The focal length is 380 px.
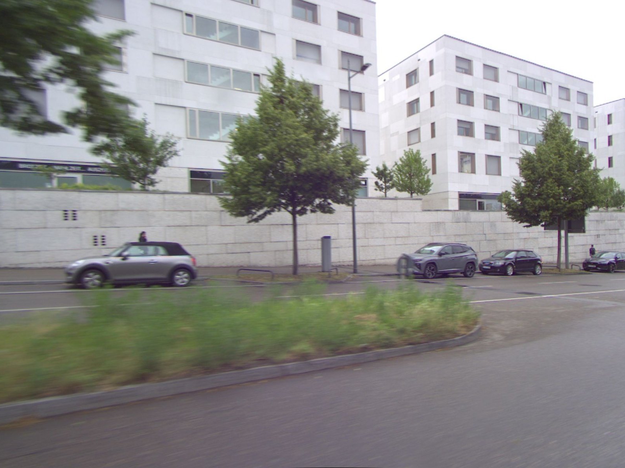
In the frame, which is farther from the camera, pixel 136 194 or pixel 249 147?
pixel 136 194

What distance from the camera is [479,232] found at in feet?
98.9

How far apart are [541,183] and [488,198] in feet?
45.8

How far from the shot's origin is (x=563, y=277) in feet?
60.9

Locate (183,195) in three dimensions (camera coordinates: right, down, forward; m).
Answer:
(-6.54, -1.87, 20.12)

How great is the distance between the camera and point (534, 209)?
2390 centimetres

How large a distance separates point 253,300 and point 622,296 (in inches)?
434

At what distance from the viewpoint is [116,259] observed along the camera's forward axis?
12.2 meters

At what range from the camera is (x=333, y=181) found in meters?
17.9

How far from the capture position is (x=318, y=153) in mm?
14529

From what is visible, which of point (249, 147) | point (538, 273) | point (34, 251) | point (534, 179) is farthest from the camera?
point (534, 179)

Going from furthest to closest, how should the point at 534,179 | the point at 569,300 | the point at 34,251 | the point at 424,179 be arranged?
the point at 424,179, the point at 534,179, the point at 34,251, the point at 569,300

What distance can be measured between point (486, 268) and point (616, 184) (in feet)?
147

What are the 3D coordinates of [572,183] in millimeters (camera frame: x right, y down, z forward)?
(15672, -2921, 22187)

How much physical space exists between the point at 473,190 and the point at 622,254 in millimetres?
20335

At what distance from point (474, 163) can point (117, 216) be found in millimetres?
31342

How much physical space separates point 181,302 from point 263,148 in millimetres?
9404

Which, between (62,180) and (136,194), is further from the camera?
(62,180)

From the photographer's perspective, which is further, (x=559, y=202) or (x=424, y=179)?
(x=424, y=179)

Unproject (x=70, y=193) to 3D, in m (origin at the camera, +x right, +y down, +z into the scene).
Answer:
(-10.80, -1.74, 18.02)

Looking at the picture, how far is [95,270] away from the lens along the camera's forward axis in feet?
39.3

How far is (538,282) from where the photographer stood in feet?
52.4

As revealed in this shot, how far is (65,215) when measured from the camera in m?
18.0
